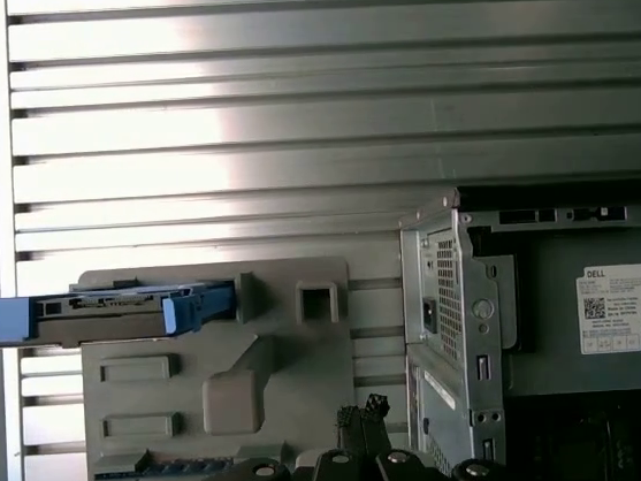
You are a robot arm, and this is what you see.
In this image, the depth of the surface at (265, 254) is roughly 37 cm.
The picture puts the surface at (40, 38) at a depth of 38 cm.
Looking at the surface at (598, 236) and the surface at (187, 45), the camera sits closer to the surface at (598, 236).
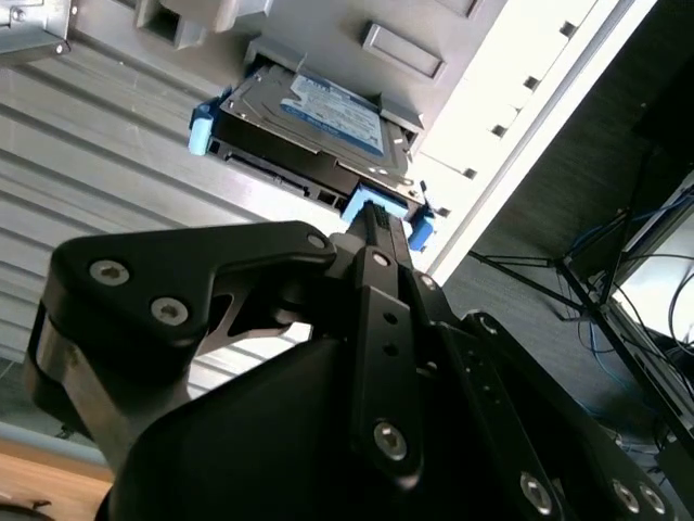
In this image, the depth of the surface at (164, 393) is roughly 7 cm.
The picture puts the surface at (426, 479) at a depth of 7 cm.
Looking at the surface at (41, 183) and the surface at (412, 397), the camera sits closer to the surface at (412, 397).
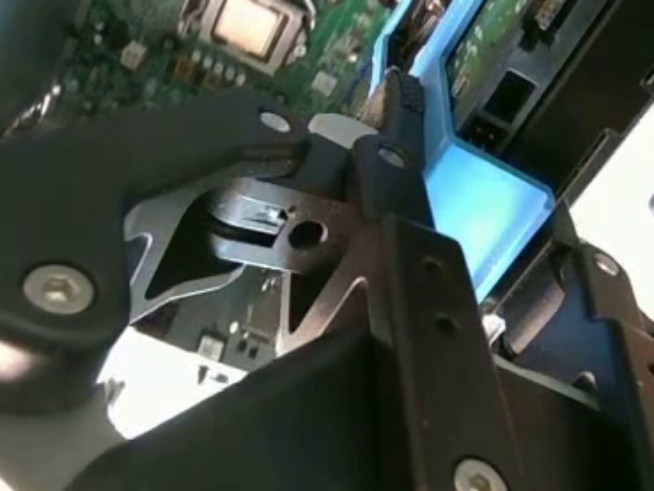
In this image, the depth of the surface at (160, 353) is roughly 36 cm.
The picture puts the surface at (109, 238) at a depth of 8 cm.
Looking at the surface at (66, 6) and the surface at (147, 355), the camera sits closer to the surface at (147, 355).
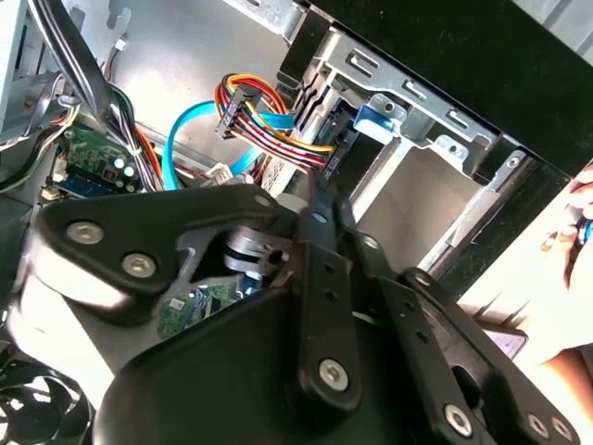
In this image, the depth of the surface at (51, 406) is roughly 32 cm.
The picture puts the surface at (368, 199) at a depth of 18 cm.
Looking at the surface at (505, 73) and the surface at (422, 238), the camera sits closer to the surface at (505, 73).
